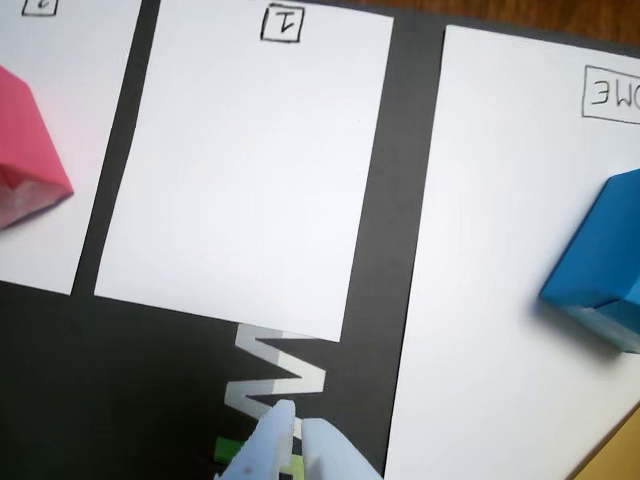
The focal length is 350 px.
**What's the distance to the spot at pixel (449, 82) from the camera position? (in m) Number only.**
0.175

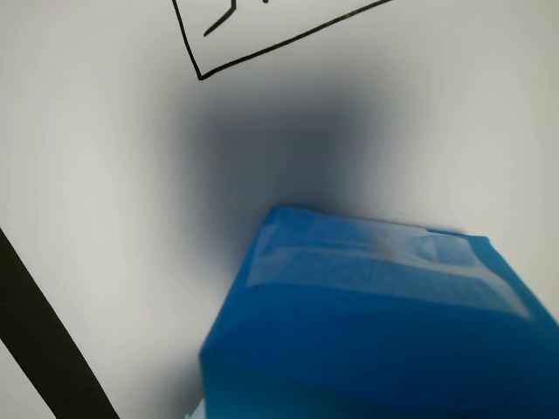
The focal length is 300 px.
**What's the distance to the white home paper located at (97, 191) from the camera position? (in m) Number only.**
0.089

